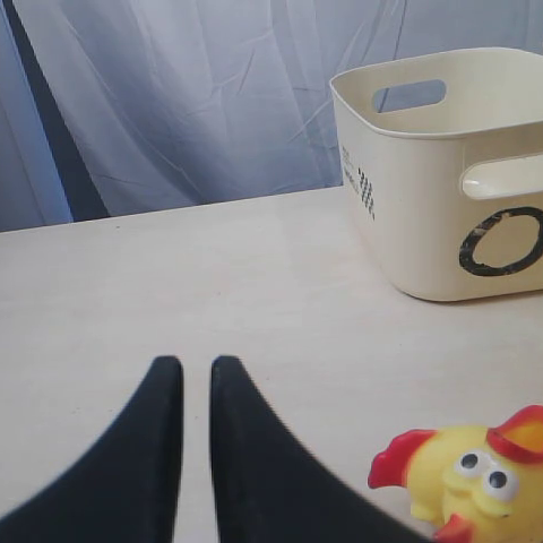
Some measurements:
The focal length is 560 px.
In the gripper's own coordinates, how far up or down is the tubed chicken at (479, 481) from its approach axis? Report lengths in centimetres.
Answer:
down by 10.0
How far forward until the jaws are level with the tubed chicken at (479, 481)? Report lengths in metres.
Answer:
0.082
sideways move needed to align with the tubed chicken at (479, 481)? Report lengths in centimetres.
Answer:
right by 11.6
